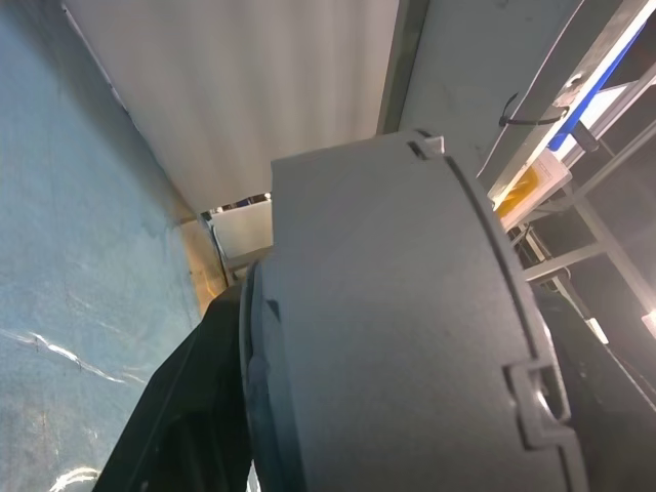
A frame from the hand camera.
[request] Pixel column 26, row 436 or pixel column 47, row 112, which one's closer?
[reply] Pixel column 26, row 436.
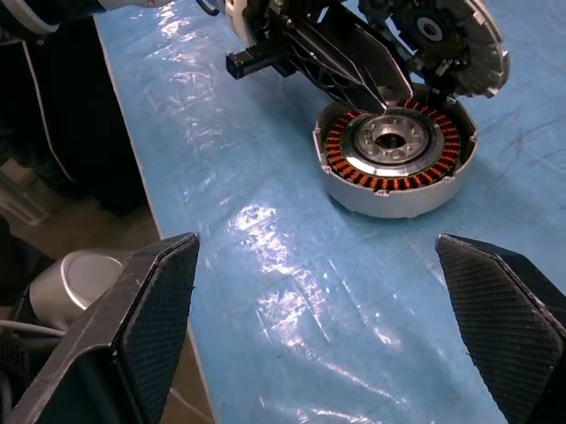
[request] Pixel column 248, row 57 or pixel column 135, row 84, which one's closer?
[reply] Pixel column 248, row 57.
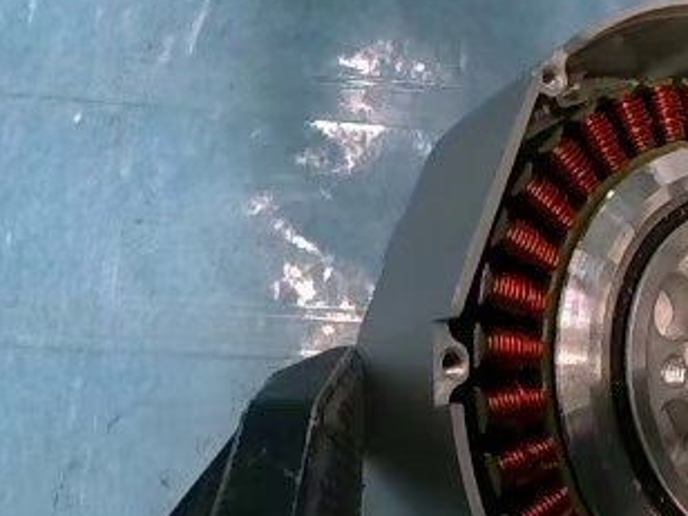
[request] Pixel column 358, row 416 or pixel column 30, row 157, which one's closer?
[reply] Pixel column 358, row 416.
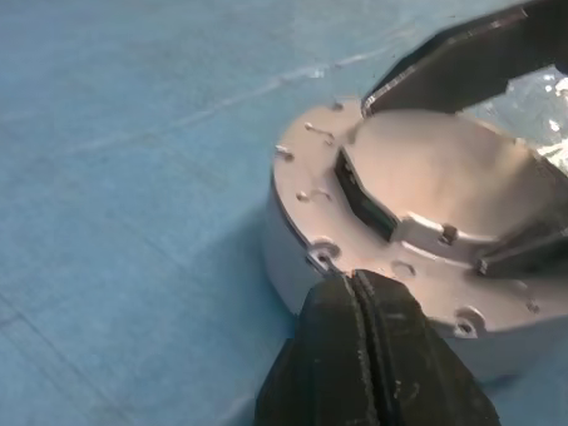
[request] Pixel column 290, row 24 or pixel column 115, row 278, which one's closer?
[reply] Pixel column 115, row 278.
